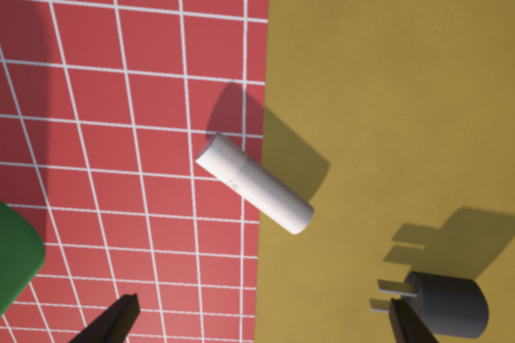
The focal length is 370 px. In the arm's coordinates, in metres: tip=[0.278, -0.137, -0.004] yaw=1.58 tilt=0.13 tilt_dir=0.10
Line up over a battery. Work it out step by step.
Battery: at (255, 183)
Spot straight below the gripper: (273, 212)
Error right in the picture ≈ -0.007 m
Error up in the picture ≈ 0.014 m
Picture right, in the arm's axes = (cos(yaw), sin(yaw)) = (cos(1.58), sin(1.58)) = (-0.009, 1.000)
Picture up, in the arm's axes = (-sin(yaw), cos(yaw)) = (-1.000, -0.009)
Move = error right · picture right + error up · picture up = -0.007 · (-0.009, 1.000) + 0.014 · (-1.000, -0.009) = (-0.014, -0.007) m
Goal = tip + move = (0.278, -0.137) + (-0.014, -0.007) = (0.264, -0.144) m
Distance to move = √((-0.014)² + (-0.007)²) = 0.016 m
Lined up already (within 0.02 m)? 0.016 < 0.02, so yes
